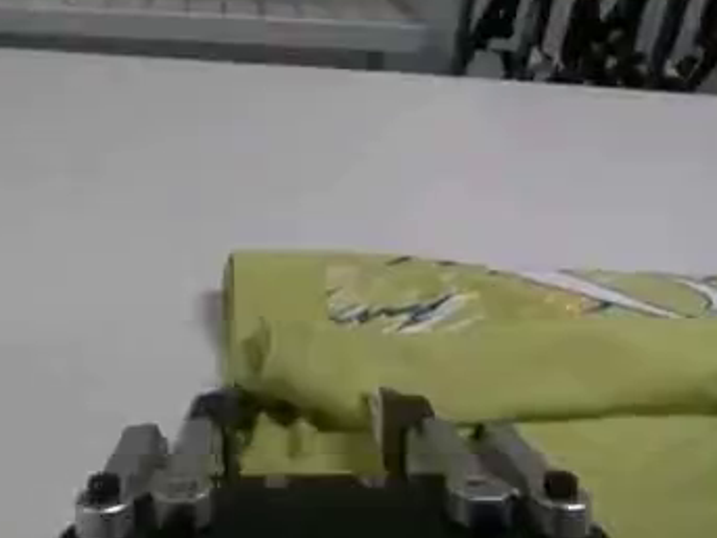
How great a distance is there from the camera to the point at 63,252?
0.942 ft

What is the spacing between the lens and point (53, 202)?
319mm

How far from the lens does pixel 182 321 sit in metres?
0.26

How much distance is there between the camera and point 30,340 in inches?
9.39

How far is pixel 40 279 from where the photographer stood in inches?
10.55

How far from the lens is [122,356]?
0.791 feet
